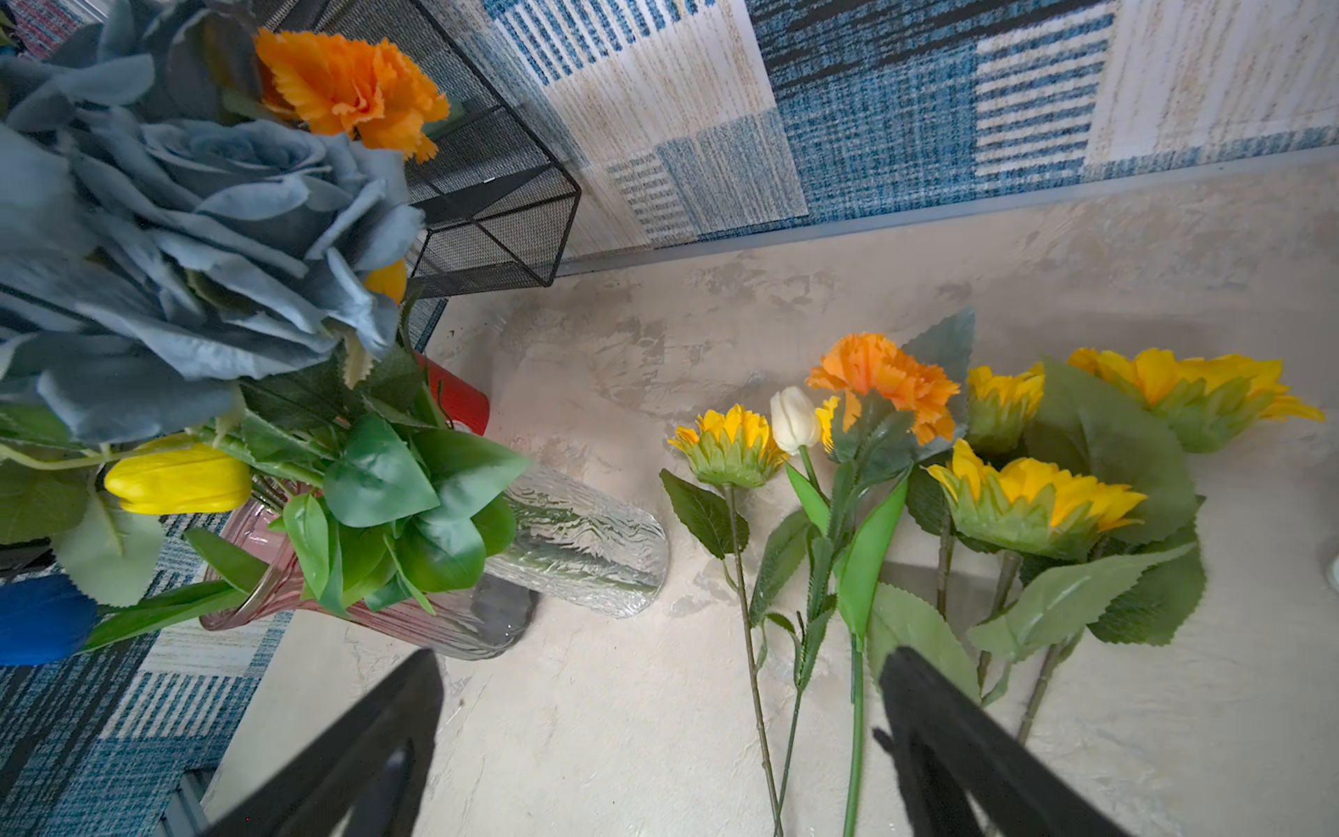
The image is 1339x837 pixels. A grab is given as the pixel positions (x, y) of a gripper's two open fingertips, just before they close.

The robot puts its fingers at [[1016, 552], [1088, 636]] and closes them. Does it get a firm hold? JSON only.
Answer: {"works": true}

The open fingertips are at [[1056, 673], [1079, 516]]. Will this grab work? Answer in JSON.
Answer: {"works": false, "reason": "blocked"}

